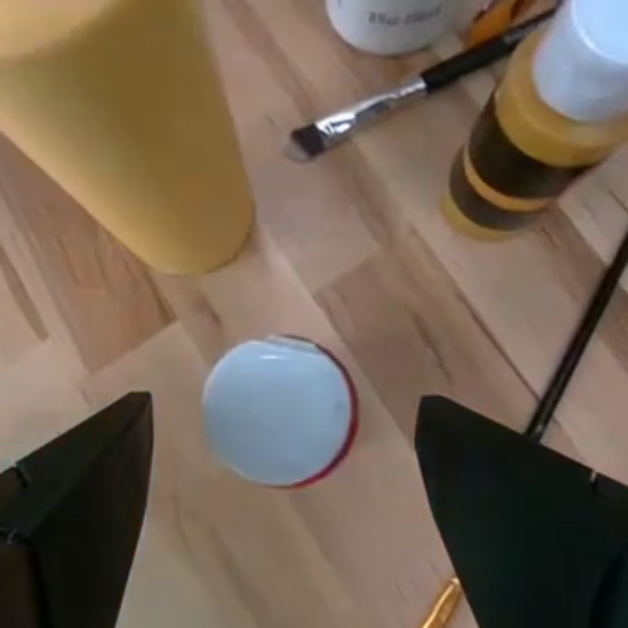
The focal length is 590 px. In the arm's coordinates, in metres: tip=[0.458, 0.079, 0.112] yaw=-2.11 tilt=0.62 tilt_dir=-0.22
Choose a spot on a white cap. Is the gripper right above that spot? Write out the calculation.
White cap: pixel (277, 415)
Spot straight below the gripper: (291, 432)
Error right in the image: about 0.000 m
Error up in the image: about 0.001 m
Image right, in the arm's axes = (cos(yaw), sin(yaw)) = (cos(-2.11), sin(-2.11)) = (-0.513, -0.858)
Image up, in the arm's axes = (-sin(yaw), cos(yaw)) = (0.858, -0.513)
Move = error right * image right + error up * image up = 0.000 * (-0.513, -0.858) + 0.001 * (0.858, -0.513) = (0.001, -0.001) m
Target = tip + move = (0.458, 0.079) + (0.001, -0.001) = (0.459, 0.078) m
Distance to move = sqrt(0.001^2 + (-0.001)^2) = 0.001 m
Lined up (within 0.02 m)? 0.001 < 0.02, so yes
